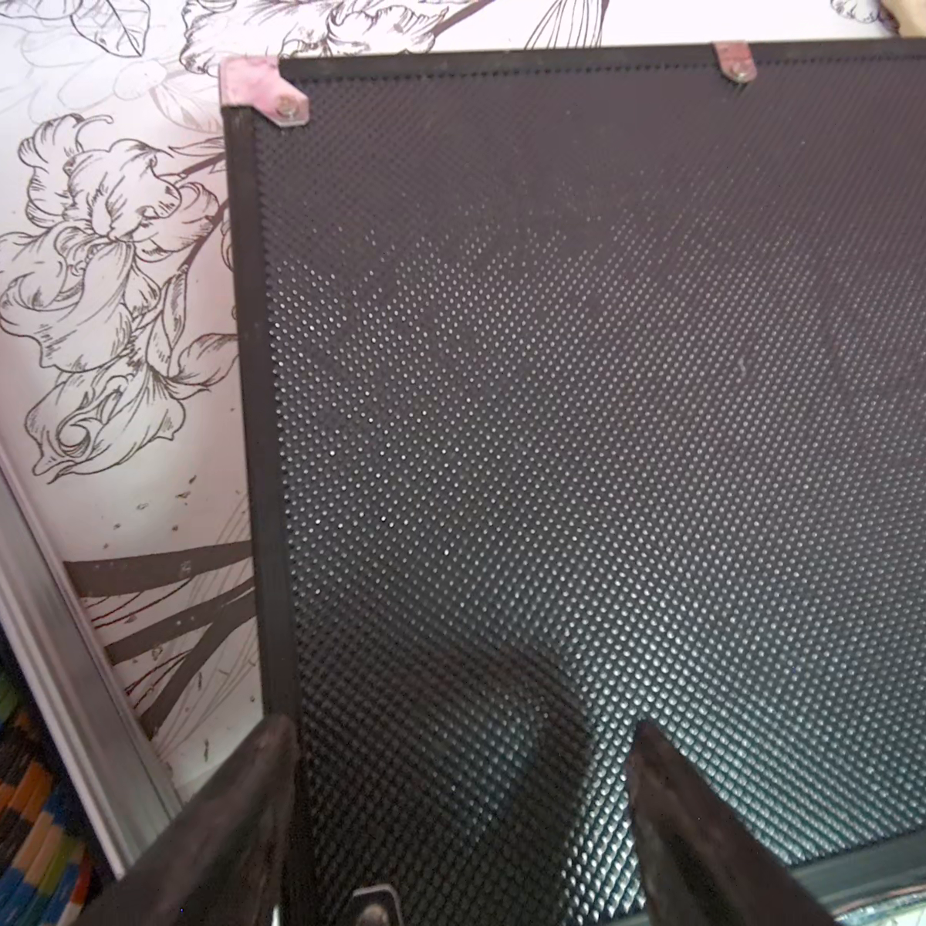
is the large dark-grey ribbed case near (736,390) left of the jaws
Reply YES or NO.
NO
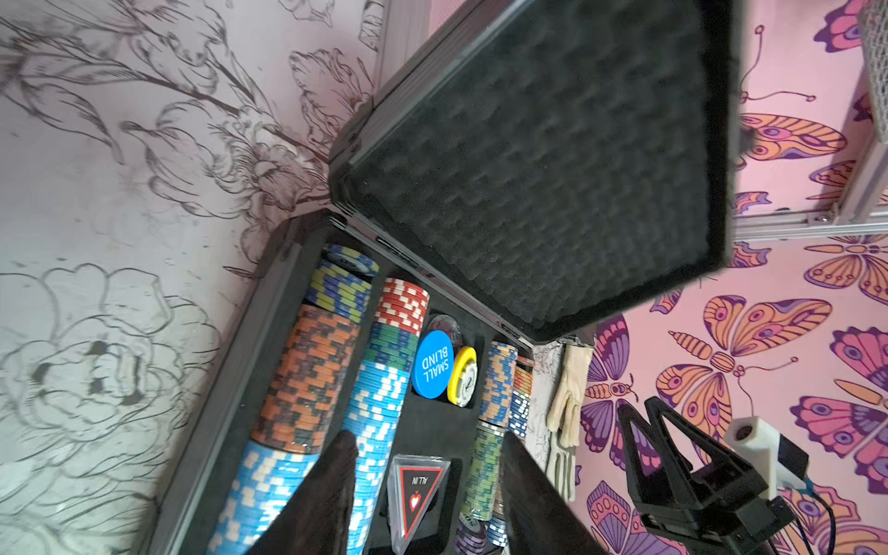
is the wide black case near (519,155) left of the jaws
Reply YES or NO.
NO
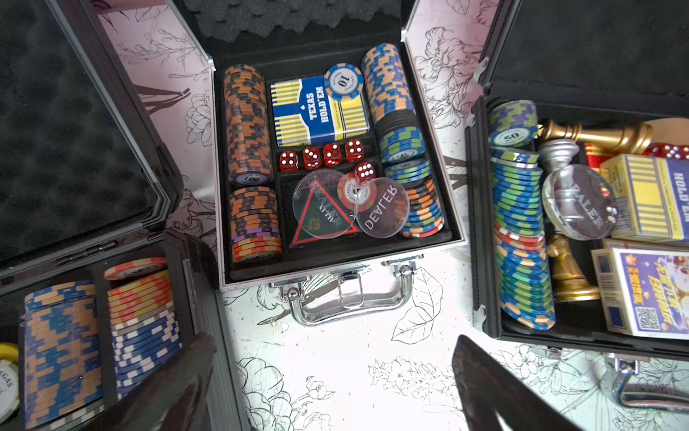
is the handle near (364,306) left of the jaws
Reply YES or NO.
NO
